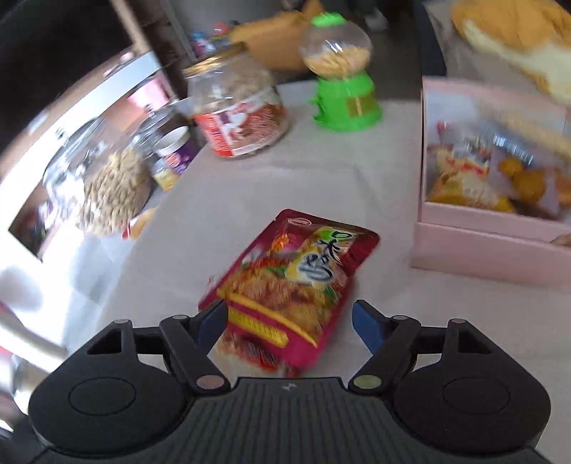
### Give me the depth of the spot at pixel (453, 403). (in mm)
Somewhere near 43 mm.

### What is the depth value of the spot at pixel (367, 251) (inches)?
7.9 in or so.

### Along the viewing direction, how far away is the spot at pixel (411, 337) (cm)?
That's 7.4 cm.

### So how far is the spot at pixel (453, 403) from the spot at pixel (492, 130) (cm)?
roughly 29.6 cm

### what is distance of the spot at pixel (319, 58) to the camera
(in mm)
251 mm or so.

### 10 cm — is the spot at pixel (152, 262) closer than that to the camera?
no

